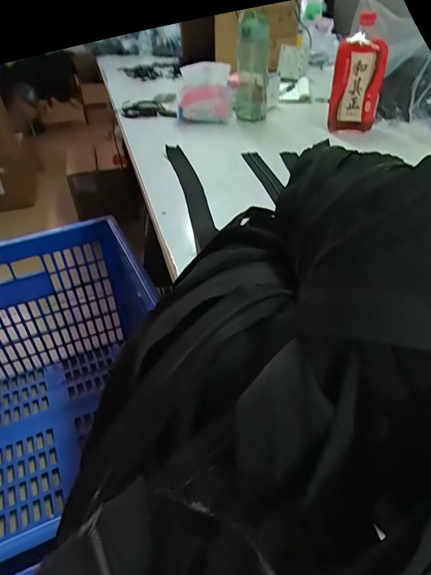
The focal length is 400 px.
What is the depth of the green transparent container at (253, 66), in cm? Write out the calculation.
Edges: (253, 11), (250, 122)
Actual span ≈ 25.0 cm
Span in the image = sqrt((253 - 250)^2 + (122 - 11)^2) = 111 px
Depth = focal length * actual span / span in the image = 400 * 25.0 / 111 = 90.1 cm
